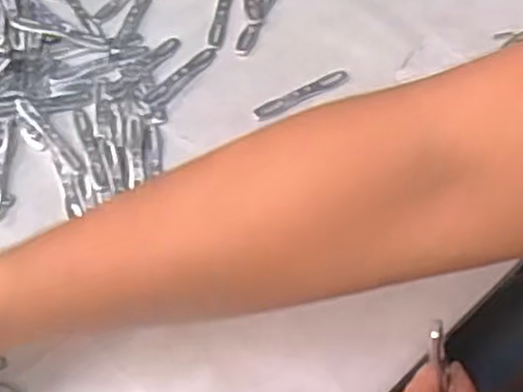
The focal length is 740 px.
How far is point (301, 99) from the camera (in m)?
0.476
